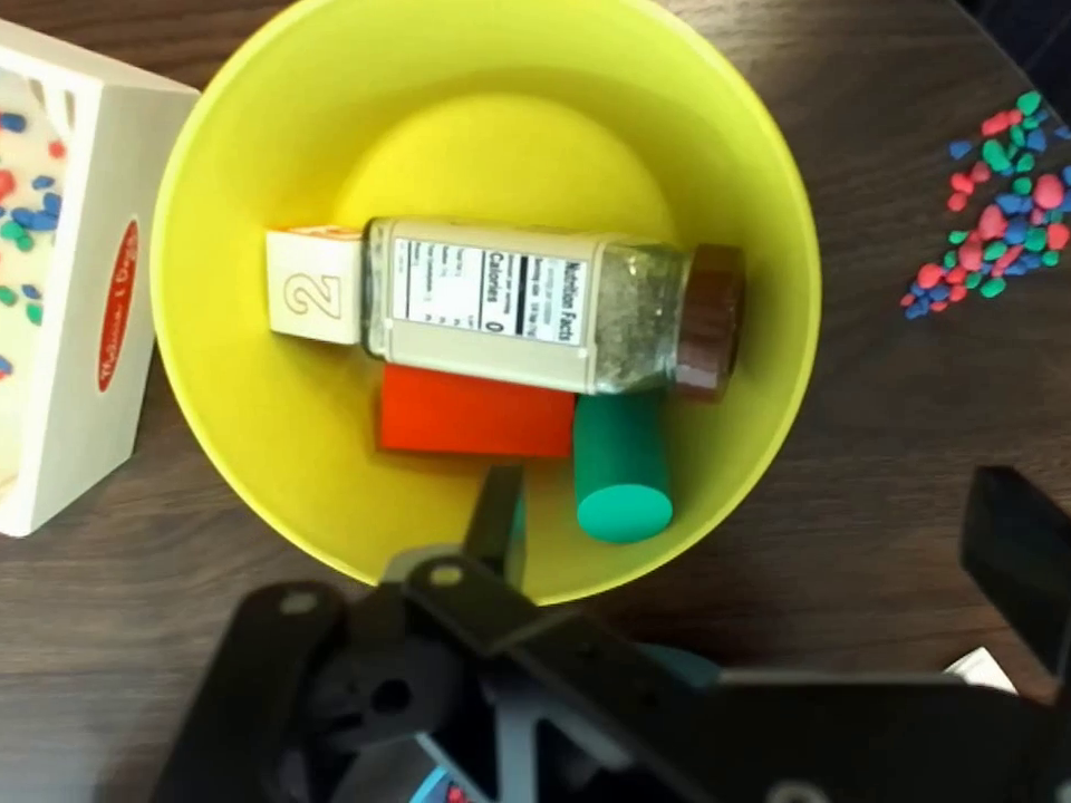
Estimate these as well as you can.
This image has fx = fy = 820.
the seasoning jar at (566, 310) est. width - 43 mm.
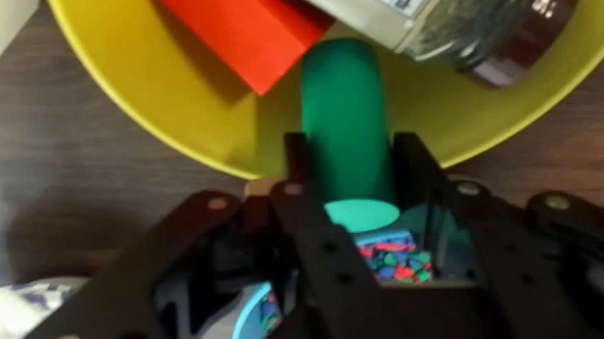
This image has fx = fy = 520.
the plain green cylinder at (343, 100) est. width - 25 mm.
